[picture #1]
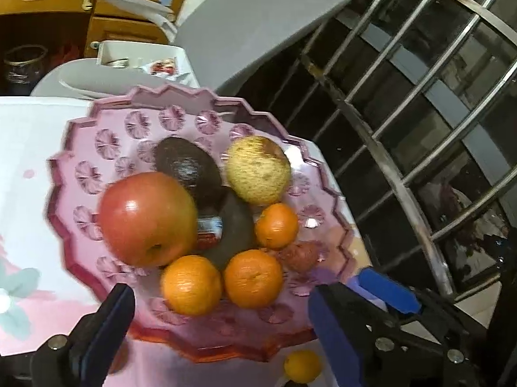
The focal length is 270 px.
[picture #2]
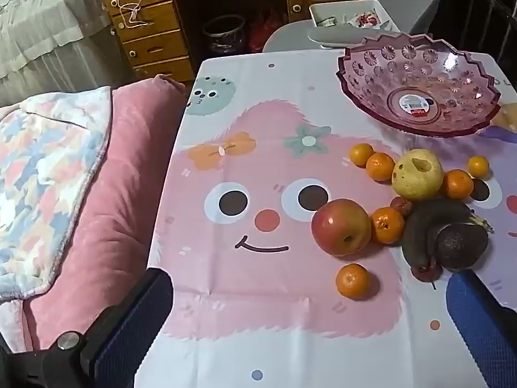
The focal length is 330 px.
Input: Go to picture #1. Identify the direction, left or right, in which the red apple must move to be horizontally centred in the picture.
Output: Right.
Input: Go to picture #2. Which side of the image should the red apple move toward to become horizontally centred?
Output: Left.
